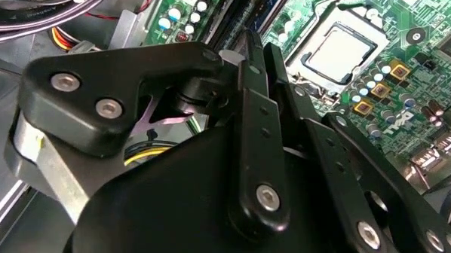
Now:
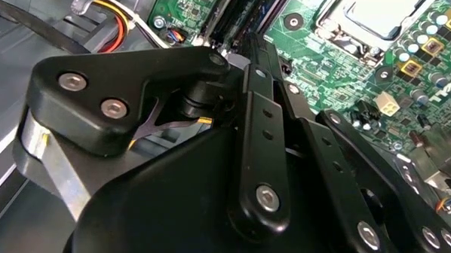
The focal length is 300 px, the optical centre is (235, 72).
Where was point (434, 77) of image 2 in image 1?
[385, 115]
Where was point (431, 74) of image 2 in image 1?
[383, 111]
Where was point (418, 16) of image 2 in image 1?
[367, 65]
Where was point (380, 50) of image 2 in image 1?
[336, 92]
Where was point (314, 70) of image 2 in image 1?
hidden
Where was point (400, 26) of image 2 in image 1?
[351, 73]
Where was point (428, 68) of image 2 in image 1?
[380, 106]
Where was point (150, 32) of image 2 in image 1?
hidden
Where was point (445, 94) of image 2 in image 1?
[396, 128]
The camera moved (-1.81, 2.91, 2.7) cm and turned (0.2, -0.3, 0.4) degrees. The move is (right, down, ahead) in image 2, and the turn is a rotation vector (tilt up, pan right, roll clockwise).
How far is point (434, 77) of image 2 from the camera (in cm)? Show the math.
In image 1: (385, 115)
Lens distortion: small
Corrected for the turn = (385, 115) rotated by (-0.2, 0.3, -0.4) degrees = (387, 115)
Parallax in x = 387 - 434 = -47 px
Pixels from centre = 387 - 235 = 152 px
Depth = (focal length · move right - pixels from centre · move ahead) / parallax = (300 · (-1.81) - 152 · 2.7) / (-47) = (-543 - 410.4) / (-47) = -953.4 / (-47) = 20.3 cm
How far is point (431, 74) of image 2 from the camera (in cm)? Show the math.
In image 1: (383, 111)
Lens distortion: small
Corrected for the turn = (383, 111) rotated by (-0.2, 0.3, -0.4) degrees = (385, 111)
Parallax in x = 385 - 431 = -46 px
Pixels from centre = 385 - 235 = 150 px
Depth = (focal length · move right - pixels from centre · move ahead) / parallax = (300 · (-1.81) - 150 · 2.7) / (-46) = (-543 - 405) / (-46) = -948 / (-46) = 20.6 cm
